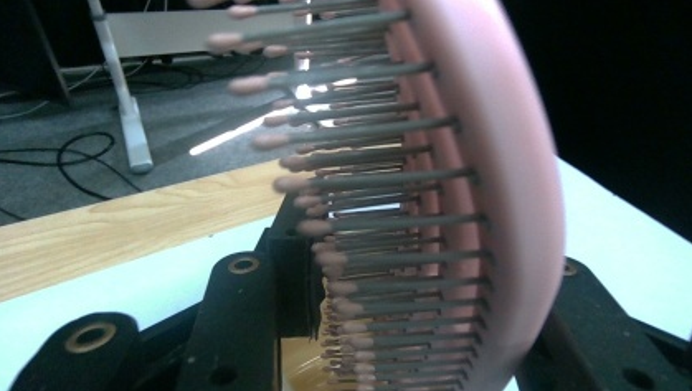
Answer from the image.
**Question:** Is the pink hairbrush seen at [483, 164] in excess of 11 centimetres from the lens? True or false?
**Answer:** False

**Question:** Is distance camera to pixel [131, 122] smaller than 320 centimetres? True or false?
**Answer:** True

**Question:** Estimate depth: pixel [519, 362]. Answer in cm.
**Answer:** Maybe 7 centimetres.

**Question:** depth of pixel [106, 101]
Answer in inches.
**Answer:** 59 inches.

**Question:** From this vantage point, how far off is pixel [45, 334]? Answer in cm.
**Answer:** I'd say 21 centimetres.

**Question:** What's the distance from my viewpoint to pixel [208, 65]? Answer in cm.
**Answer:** 187 centimetres from the camera.

